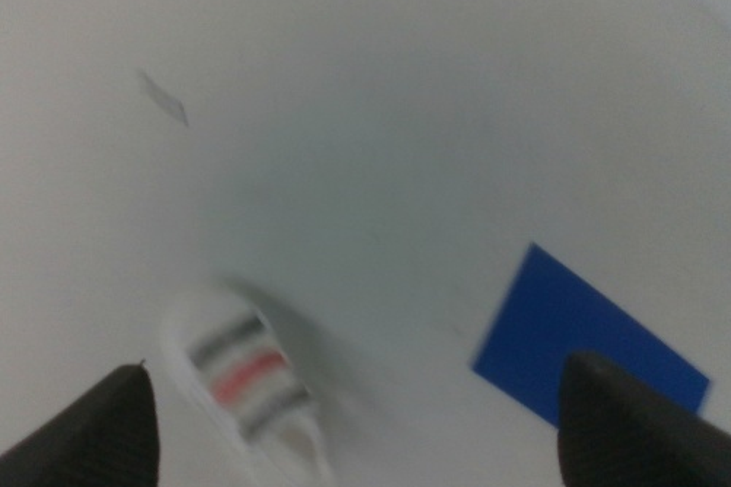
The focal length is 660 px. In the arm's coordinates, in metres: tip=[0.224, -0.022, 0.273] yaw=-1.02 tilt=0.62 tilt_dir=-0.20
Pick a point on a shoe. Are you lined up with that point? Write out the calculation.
Shoe: at (242, 381)
Spot straight below the gripper: (147, 334)
Offset right in the picture ≈ 0.040 m
Offset up in the picture ≈ -0.023 m
Picture right, in the arm's axes = (cos(yaw), sin(yaw)) = (cos(-1.02), sin(-1.02)) = (0.523, -0.852)
Picture up, in the arm's axes = (-sin(yaw), cos(yaw)) = (0.852, 0.523)
Move = offset right × picture right + offset up × picture up = 0.040 × (0.523, -0.852) + (-0.023) × (0.852, 0.523) = (0.001, -0.046) m
New position = tip + move = (0.224, -0.022) + (0.001, -0.046) = (0.225, -0.068) m
Length of the move = √(0.001² + (-0.046)²) = 0.046 m
Lined up (within 0.02 m)? 0.046 ≥ 0.02, so no
